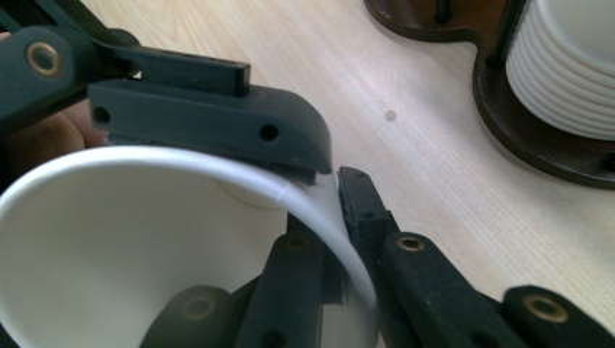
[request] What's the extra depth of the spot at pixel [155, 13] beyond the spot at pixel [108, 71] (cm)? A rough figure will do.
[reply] 21
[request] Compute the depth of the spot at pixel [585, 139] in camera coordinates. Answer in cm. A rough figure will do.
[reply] 13
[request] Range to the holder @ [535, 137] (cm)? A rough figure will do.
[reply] 13
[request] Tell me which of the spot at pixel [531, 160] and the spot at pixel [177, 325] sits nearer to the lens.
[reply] spot at pixel [177, 325]
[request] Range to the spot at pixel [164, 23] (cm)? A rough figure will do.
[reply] 26
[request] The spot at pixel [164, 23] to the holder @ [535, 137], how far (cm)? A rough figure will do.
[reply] 27
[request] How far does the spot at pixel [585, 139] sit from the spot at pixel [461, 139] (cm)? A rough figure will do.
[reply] 5
